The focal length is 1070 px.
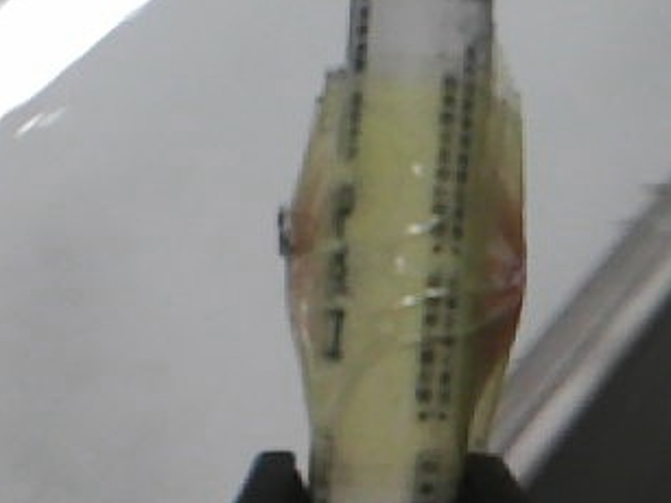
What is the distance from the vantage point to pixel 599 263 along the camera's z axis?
0.785ft

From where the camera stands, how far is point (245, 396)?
0.690ft

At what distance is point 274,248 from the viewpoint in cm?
22.3

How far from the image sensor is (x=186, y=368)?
8.26 inches

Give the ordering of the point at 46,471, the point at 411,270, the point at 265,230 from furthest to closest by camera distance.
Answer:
the point at 265,230 → the point at 46,471 → the point at 411,270

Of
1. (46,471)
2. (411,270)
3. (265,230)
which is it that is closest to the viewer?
(411,270)

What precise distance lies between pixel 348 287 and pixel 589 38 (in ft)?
0.589

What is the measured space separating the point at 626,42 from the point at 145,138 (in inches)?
4.80

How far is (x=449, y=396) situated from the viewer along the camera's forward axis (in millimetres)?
102

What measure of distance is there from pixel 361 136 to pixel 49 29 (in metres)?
0.143

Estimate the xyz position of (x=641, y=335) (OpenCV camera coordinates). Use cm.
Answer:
(6.7, 1.8, 23.3)

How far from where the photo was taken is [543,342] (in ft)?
0.755

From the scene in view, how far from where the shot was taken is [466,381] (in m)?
0.104

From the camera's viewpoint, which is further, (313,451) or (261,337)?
(261,337)

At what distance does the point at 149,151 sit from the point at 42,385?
0.171 ft

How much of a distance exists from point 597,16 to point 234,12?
0.300ft

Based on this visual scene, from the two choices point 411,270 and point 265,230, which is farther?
point 265,230

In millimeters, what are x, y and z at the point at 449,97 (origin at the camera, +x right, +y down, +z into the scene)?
(11, -15, 101)

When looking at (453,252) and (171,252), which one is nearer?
(453,252)

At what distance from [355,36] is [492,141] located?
0.017m

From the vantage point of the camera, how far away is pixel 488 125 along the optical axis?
0.104 m

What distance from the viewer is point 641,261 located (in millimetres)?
241

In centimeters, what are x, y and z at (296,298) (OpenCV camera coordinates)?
(-0.4, 0.5, 10.9)
